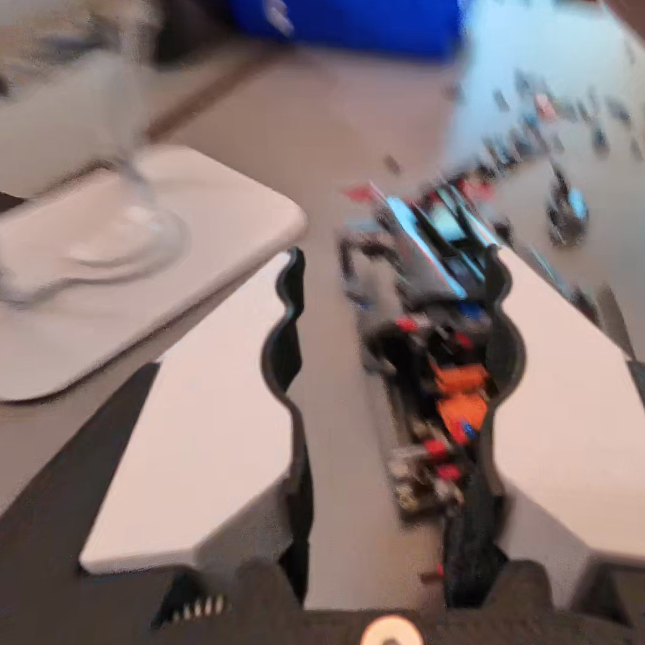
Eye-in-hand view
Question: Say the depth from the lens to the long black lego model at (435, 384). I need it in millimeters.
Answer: 249 millimetres

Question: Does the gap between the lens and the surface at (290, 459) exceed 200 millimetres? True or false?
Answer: false

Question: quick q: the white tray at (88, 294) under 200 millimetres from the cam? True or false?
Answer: false

